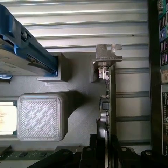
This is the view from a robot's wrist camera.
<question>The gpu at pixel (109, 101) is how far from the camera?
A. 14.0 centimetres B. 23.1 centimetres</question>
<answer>A</answer>
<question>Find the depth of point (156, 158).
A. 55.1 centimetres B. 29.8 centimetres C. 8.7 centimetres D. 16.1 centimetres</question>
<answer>C</answer>
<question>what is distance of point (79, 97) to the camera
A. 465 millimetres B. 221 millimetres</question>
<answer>B</answer>
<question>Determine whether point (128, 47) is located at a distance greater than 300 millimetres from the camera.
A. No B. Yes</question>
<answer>A</answer>
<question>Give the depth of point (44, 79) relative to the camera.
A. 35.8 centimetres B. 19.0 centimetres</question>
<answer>B</answer>
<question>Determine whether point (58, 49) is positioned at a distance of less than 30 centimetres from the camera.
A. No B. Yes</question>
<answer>B</answer>
